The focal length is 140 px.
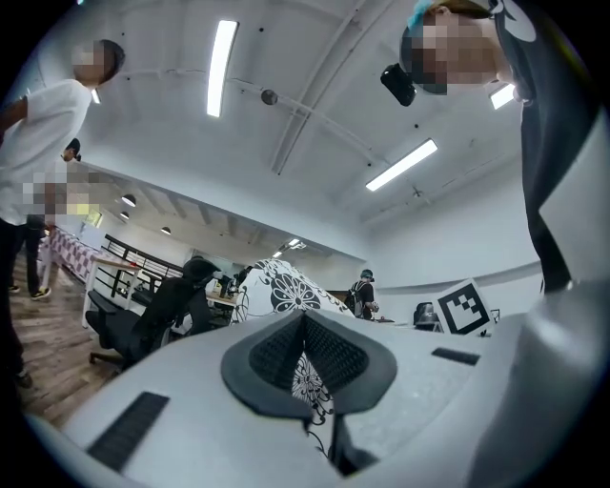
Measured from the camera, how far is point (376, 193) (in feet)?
9.410

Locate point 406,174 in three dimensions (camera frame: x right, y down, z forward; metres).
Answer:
(1.940, -1.237, 2.210)

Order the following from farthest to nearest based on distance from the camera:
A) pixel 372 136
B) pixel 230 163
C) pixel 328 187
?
1. pixel 328 187
2. pixel 230 163
3. pixel 372 136

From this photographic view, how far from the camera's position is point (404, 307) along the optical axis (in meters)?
2.421

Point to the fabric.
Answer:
[308, 382]

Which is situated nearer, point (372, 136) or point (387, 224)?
point (372, 136)

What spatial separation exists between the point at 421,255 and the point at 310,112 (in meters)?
3.246

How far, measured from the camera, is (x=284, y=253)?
5.688 m

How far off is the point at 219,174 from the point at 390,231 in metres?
3.988

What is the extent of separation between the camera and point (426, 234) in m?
2.391

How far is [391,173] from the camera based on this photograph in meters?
1.797

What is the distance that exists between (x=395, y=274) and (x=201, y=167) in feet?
15.058

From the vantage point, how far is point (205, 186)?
7.372 ft

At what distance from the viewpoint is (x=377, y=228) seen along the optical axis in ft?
11.741

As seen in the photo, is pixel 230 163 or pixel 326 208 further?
pixel 326 208

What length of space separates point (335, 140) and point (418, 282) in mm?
3047

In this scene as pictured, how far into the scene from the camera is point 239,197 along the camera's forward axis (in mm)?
2490

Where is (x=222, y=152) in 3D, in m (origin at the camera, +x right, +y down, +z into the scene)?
(-1.707, -1.866, 2.533)
